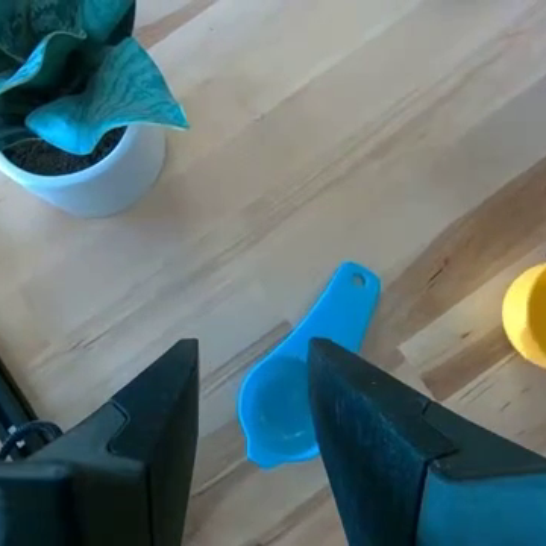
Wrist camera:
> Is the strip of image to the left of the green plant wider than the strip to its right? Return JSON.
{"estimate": "no"}
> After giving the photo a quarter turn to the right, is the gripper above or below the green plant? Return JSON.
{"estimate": "below"}
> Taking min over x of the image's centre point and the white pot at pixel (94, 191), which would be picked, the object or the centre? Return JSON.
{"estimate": "the object"}
